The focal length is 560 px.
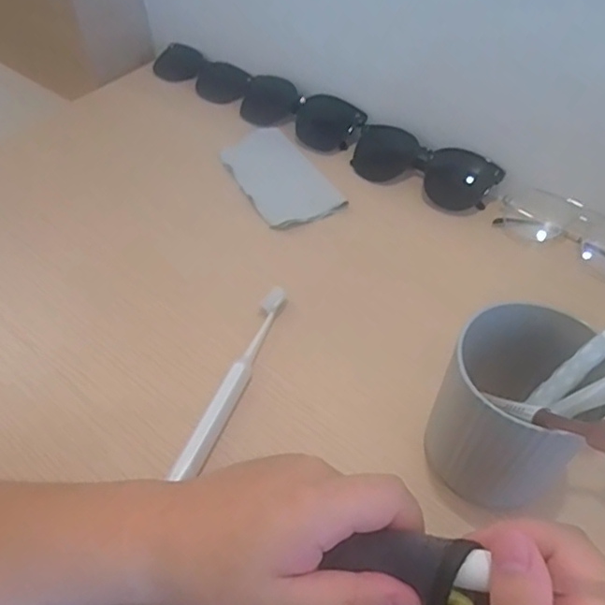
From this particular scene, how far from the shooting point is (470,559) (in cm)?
22.6

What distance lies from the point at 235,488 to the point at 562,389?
183 millimetres

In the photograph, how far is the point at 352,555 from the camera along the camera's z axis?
0.804ft

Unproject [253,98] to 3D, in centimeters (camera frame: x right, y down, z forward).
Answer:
(-5.2, -21.9, 60.2)

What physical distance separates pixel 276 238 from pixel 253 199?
4.8 cm

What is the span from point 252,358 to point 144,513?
6.35 inches

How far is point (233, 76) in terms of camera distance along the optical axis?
24.46 inches

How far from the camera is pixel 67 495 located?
0.908 feet

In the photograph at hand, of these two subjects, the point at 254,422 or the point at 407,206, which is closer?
the point at 254,422

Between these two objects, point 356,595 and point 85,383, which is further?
point 85,383

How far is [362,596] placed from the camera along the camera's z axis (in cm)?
23.4

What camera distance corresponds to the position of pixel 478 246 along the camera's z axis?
1.639 ft

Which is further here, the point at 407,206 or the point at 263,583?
the point at 407,206

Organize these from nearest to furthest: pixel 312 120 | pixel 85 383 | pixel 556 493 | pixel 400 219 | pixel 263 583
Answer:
pixel 263 583 → pixel 556 493 → pixel 85 383 → pixel 400 219 → pixel 312 120

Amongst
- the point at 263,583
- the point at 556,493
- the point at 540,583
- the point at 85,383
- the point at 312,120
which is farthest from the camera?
the point at 312,120

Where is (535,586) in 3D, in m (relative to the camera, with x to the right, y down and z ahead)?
(0.085, 0.104, 0.204)

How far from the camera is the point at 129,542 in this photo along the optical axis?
0.810ft

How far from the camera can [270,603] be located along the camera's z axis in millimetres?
231

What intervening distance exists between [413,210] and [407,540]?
0.338m

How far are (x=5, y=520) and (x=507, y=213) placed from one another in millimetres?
446

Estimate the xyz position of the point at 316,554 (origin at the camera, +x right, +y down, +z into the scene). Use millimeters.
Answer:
(6, 108, 237)

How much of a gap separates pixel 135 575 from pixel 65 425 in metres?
0.174

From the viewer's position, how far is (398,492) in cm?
24.8
